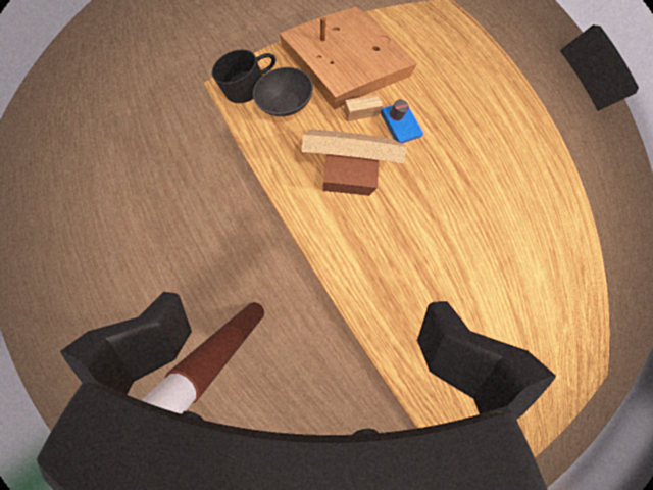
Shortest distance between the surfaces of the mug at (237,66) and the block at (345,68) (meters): 0.039 metres
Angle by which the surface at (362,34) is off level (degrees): 0°
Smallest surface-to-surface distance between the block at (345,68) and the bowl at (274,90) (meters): 0.014 metres
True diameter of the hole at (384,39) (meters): 0.026 metres
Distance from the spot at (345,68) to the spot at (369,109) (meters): 0.096 metres
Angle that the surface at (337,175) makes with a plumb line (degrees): 90°
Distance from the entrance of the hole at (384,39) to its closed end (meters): 0.003 metres
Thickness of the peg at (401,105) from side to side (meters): 0.028 metres
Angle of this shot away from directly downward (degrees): 1°
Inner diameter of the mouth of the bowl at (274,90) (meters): 0.104 metres
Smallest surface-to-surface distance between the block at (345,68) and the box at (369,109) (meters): 0.011 metres
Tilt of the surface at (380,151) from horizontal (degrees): 31°
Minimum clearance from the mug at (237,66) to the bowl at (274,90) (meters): 0.007 metres
